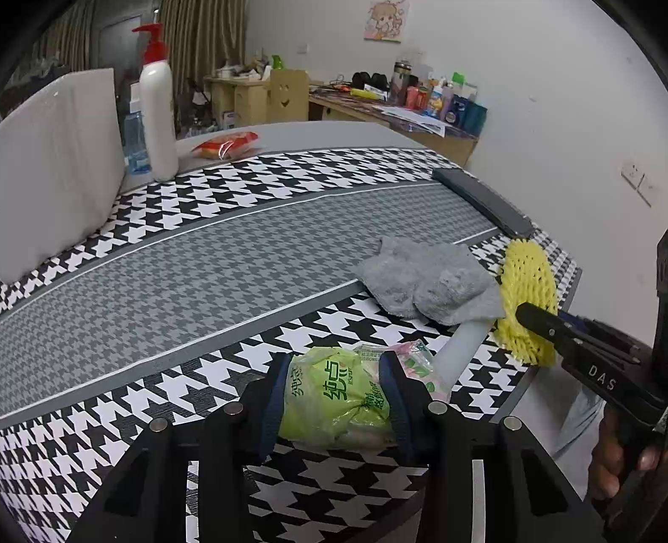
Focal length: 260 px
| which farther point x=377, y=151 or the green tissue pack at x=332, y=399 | point x=377, y=151 |
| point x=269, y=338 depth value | 13 cm |
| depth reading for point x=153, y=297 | 14 cm |
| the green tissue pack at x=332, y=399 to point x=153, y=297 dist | 13 cm |
